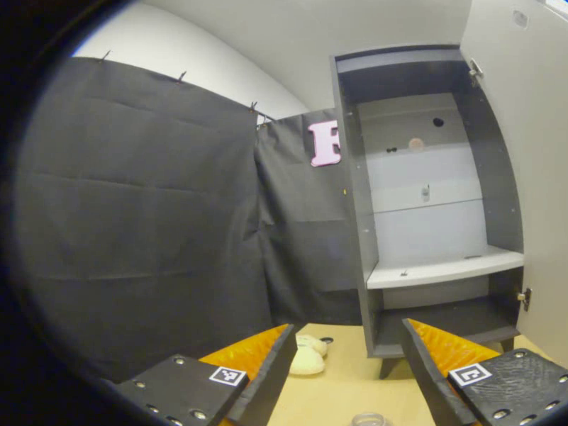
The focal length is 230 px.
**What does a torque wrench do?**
It tightens a bolt or nut to a set torque.

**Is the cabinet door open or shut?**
Open

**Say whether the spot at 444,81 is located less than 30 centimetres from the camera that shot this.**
No.

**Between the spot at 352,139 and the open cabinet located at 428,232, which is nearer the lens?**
The spot at 352,139.

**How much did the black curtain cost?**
Can't tell from the photo

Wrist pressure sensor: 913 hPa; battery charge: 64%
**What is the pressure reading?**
913 hPa

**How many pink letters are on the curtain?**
There is one pink letter.

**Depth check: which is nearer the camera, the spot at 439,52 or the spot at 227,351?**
The spot at 227,351.

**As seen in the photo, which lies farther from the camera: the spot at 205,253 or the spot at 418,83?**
The spot at 205,253.

